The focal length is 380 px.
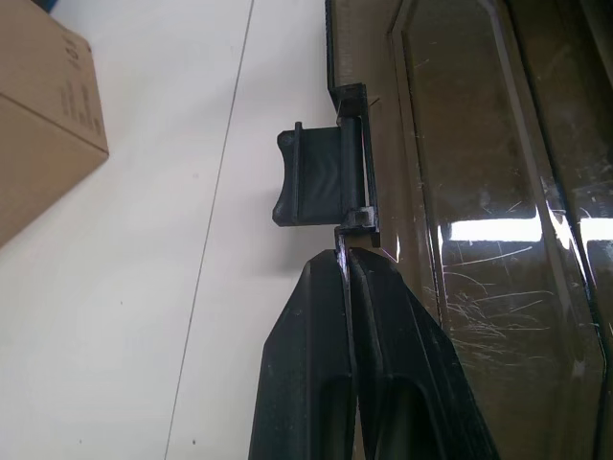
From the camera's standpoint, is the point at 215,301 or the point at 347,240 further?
the point at 215,301

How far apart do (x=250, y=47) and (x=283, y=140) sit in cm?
9.8

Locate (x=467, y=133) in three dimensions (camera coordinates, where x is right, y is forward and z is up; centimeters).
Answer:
(5.0, 11.8, 3.1)

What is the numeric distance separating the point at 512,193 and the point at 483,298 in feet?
0.11

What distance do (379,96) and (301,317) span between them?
0.294 ft

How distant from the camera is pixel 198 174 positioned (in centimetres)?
17.8

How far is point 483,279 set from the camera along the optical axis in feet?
0.33

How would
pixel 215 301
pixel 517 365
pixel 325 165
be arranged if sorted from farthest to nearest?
pixel 215 301 > pixel 325 165 > pixel 517 365

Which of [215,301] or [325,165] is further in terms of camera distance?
[215,301]

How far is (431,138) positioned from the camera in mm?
121

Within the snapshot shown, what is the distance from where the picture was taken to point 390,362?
0.06m

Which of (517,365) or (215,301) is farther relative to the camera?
(215,301)

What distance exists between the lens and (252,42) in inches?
7.55

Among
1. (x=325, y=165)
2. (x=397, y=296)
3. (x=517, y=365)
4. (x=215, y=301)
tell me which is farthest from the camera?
(x=215, y=301)

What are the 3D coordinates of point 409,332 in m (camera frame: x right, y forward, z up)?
(0.018, 0.065, -0.017)

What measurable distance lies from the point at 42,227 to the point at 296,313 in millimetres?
224

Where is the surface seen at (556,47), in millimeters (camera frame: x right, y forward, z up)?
(78, 116, 57)

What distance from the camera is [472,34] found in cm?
12.8

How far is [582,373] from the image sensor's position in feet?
0.29

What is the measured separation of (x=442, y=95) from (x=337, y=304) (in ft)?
0.29

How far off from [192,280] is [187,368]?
35 millimetres

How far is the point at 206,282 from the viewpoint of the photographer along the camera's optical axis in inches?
6.08

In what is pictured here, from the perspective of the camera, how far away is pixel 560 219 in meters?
0.10
